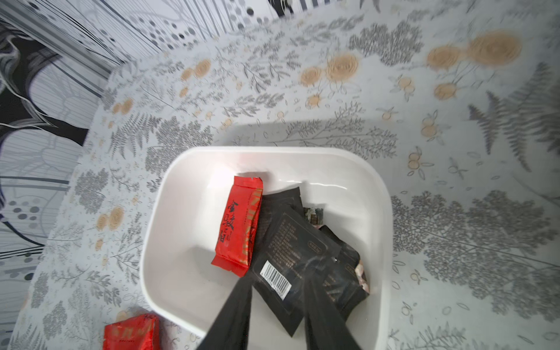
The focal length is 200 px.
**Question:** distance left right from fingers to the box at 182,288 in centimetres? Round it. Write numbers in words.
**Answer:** left eleven centimetres

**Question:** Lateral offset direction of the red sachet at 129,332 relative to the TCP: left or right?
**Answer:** left

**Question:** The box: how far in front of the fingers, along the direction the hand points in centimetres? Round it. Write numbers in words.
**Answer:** eight centimetres

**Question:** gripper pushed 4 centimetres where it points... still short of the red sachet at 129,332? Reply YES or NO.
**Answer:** YES

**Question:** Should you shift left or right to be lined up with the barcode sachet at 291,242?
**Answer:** right

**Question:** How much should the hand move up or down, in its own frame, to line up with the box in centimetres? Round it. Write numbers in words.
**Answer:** down twelve centimetres

